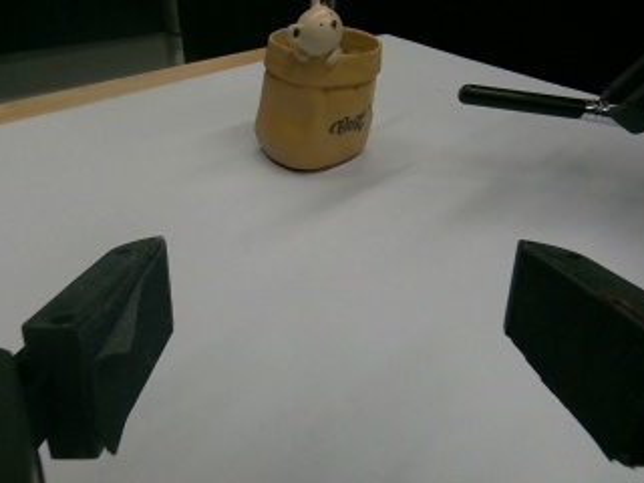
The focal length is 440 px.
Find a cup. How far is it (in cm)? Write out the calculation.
Location: (316, 99)
Edges: (263, 78), (373, 96)
Apparent span = √((373 − 263)² + (96 − 78)²) = 111 px
Actual span ≈ 7.4 cm
Depth = focal length × actual span ÷ apparent span = 440 × 7.4 ÷ 111 = 29.3 cm
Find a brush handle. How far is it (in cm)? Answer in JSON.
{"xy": [524, 99], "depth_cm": 26.8}
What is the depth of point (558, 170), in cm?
32.6
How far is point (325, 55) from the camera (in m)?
0.255
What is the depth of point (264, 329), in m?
0.197
